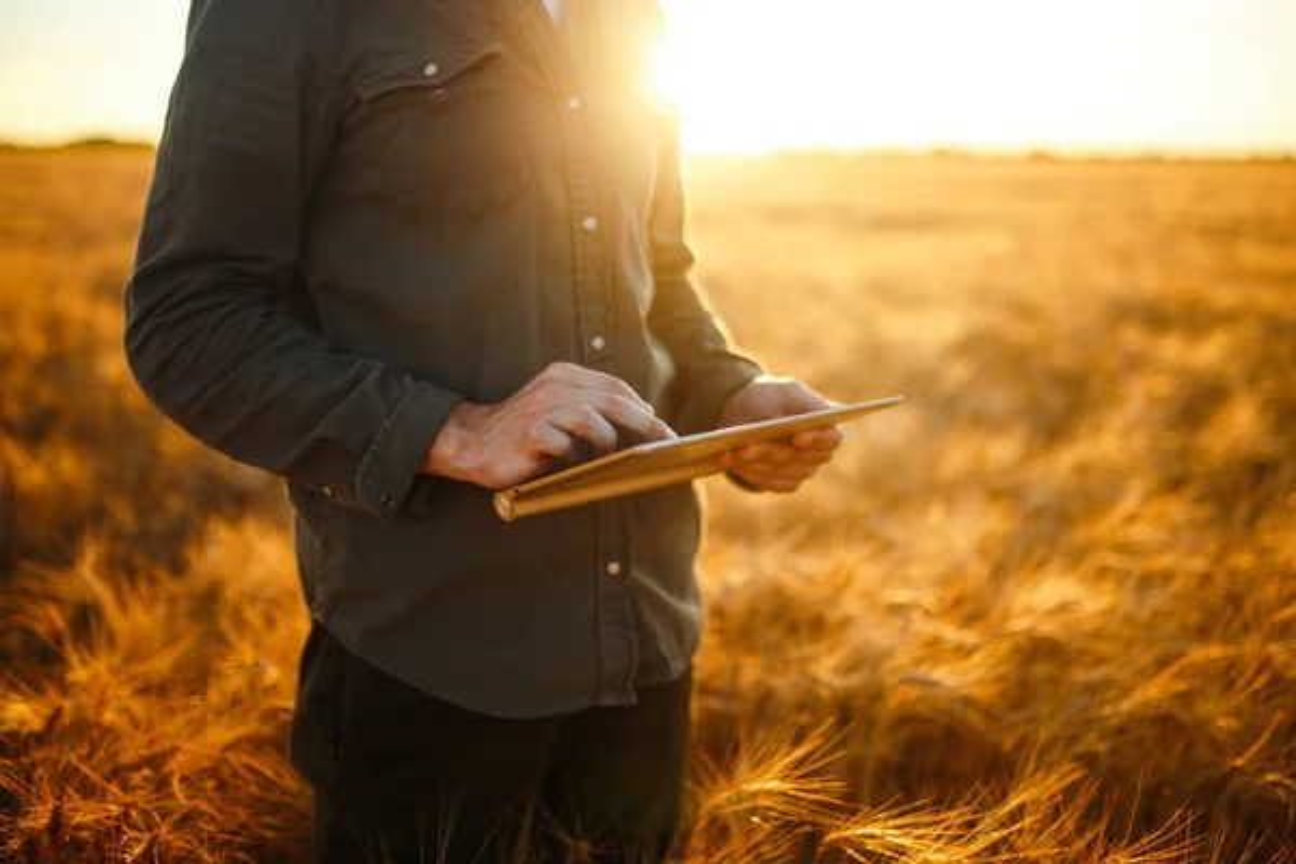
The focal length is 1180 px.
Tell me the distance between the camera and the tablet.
68.6 centimeters.
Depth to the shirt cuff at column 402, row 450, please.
72.8 centimeters.
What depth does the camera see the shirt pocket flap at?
74.1 centimeters.
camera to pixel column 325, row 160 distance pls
74.8 centimeters.
